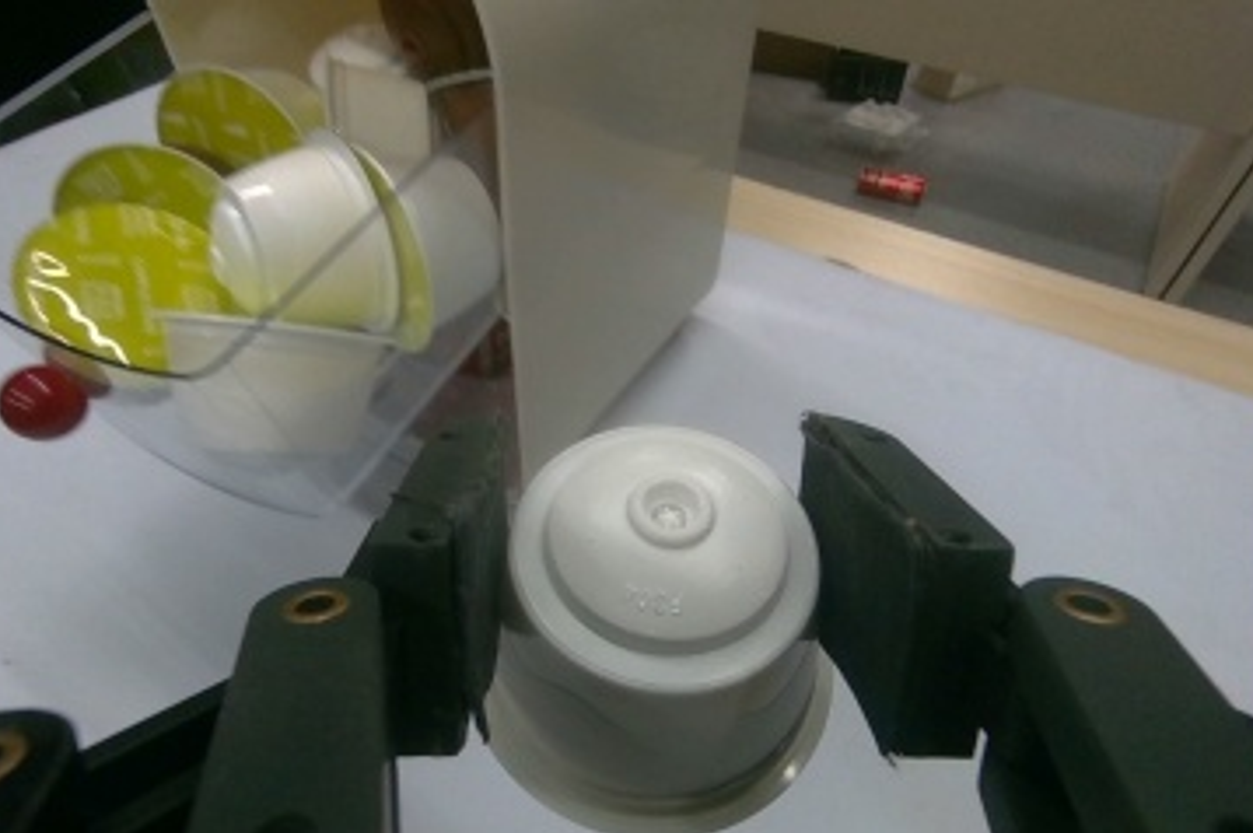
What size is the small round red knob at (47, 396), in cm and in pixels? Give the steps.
Actual size ≈ 1.6 cm
Opposite edges: (14, 430), (68, 376)
Size in the image = sqrt((68 - 14)^2 + (430 - 376)^2) = 76 px
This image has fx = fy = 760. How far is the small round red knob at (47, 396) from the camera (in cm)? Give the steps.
Distance from the camera = focal length * actual size / size in the image = 760 * 1.6 / 76 = 16.0 cm
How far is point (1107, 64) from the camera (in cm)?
137.9
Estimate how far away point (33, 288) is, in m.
0.174
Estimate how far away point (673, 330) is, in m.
0.336
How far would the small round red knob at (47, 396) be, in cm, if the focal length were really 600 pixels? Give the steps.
Distance from the camera = focal length * actual size / size in the image = 600 * 1.6 / 76 = 12.6 cm
